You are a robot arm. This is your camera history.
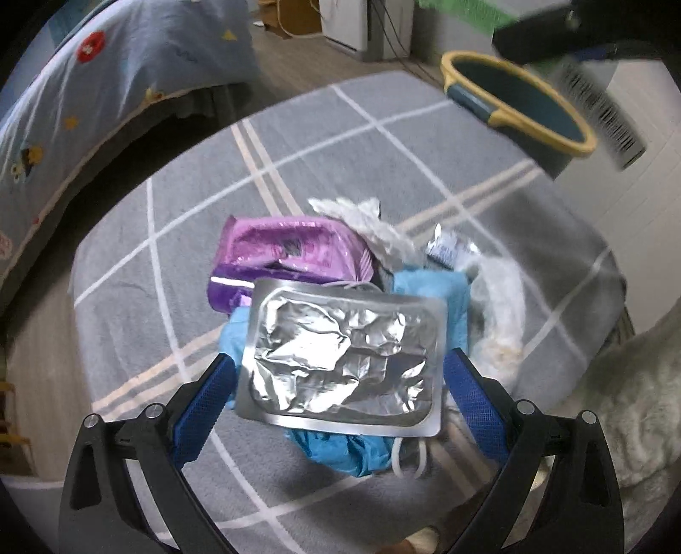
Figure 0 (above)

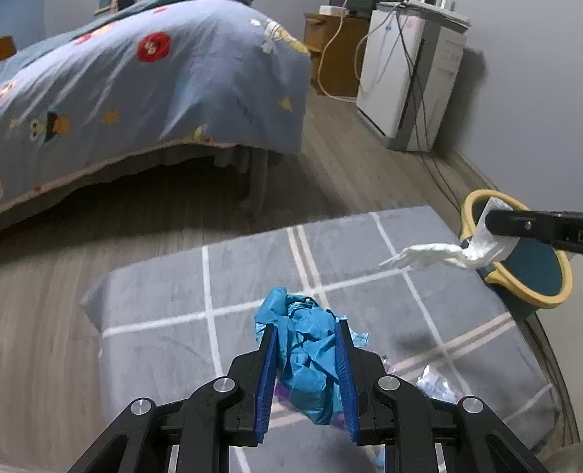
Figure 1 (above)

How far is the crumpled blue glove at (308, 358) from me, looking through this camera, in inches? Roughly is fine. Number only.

4

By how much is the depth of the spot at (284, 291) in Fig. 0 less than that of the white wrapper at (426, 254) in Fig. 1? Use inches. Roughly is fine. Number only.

3

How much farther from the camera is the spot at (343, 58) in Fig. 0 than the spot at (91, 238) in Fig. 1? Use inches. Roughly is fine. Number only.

4

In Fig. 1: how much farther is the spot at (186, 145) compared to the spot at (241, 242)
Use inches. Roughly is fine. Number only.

10

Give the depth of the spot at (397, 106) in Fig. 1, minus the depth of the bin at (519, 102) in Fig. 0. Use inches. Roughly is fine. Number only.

24

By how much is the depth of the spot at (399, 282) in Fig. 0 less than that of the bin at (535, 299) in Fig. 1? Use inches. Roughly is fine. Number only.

6

